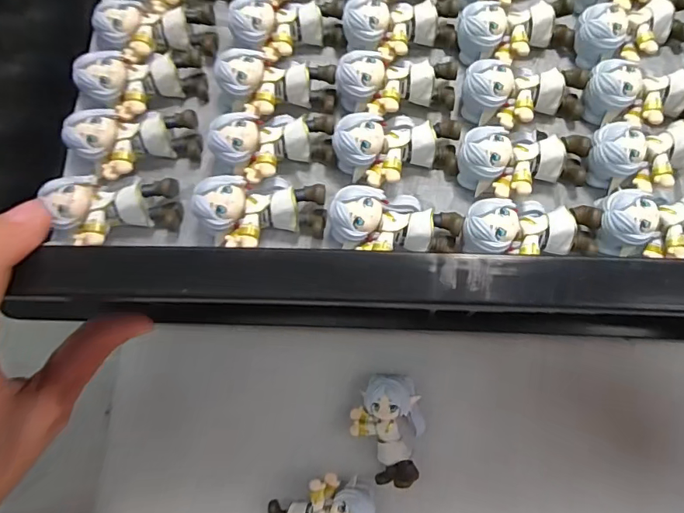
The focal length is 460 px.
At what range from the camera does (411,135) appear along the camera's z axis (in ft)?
0.734

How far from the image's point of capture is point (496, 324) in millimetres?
217

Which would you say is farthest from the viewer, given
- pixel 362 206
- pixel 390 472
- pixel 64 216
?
pixel 390 472

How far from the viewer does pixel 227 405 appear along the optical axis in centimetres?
33.5

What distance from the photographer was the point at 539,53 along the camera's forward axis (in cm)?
24.5

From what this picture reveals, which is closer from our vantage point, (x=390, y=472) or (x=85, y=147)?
(x=85, y=147)

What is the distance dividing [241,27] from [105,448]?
276 mm

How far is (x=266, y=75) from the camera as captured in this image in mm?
244

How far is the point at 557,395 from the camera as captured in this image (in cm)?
29.2

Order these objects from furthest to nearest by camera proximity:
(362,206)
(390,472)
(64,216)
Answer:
(390,472) → (64,216) → (362,206)

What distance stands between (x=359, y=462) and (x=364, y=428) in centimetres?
4.1

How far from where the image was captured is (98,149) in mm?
247

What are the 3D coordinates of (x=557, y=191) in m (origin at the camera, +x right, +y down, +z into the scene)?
(0.113, -0.034, 0.224)

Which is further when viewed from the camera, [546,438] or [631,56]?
[546,438]

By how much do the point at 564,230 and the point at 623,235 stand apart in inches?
1.04

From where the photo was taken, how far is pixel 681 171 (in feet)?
0.703

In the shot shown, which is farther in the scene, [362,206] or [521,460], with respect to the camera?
[521,460]

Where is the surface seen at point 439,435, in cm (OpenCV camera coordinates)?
(6.5, 11.5, 29.5)

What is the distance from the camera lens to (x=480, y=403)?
11.70 inches

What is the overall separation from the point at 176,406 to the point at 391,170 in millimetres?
226

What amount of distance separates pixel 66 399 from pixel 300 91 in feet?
0.576

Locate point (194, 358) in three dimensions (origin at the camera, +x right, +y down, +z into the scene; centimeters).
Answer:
(-9.7, 6.9, 33.5)

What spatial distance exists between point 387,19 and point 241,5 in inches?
3.08
